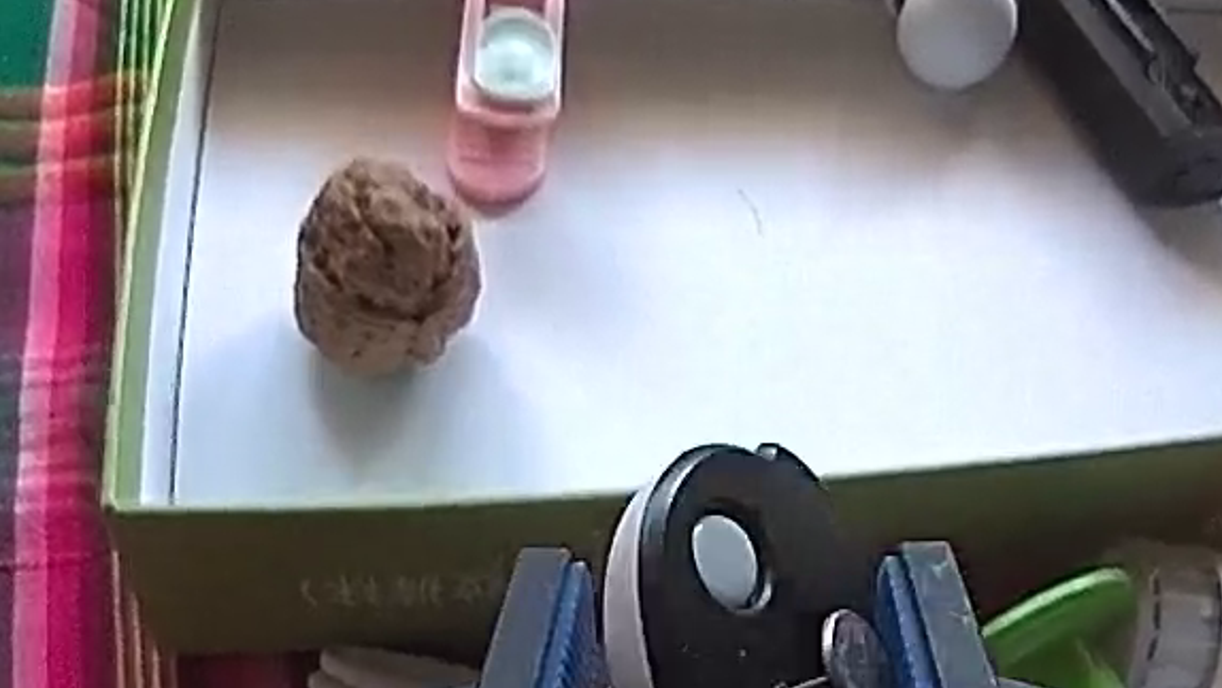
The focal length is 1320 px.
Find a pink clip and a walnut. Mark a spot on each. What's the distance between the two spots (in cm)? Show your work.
Pink clip: pixel (509, 47), depth: about 21.4 cm
Walnut: pixel (390, 258), depth: about 17.4 cm
Difference across the image: about 3.6 cm
Depth difference = 21.4 - 17.4 = 4.0 cm
Distance = sqrt(difference across the image^2 + depth difference^2) = sqrt(3.6^2 + 4.0^2) = 5.4 cm
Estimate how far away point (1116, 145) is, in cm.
25.0
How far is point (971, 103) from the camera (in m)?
0.26
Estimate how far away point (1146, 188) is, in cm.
24.5
